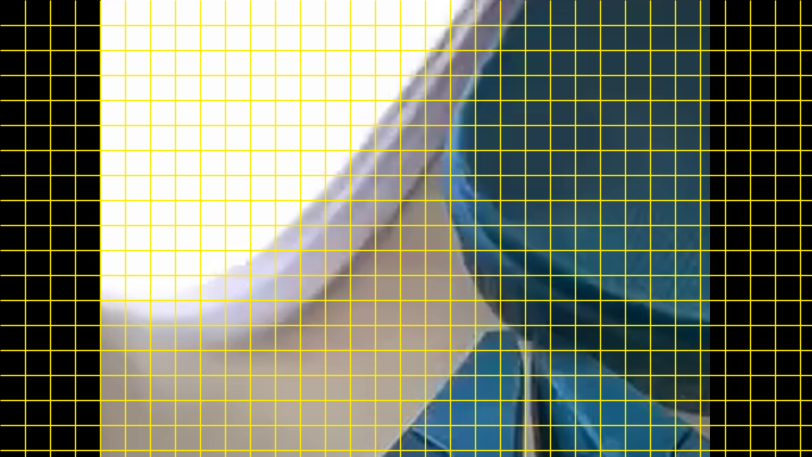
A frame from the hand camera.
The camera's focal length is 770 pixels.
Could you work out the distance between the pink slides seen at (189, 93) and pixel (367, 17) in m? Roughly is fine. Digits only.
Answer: 0.04
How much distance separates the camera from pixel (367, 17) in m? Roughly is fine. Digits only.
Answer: 0.15
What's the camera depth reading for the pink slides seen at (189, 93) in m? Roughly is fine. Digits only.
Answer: 0.16
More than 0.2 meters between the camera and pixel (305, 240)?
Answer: no
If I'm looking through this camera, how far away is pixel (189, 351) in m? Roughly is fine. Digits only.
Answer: 0.17
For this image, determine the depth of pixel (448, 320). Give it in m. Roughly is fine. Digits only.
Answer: 0.15
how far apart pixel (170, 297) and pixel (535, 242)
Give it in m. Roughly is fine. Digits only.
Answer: 0.07
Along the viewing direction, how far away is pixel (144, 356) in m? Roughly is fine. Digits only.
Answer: 0.17
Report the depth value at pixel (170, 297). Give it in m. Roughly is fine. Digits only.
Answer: 0.14
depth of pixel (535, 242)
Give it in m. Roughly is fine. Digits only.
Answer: 0.12
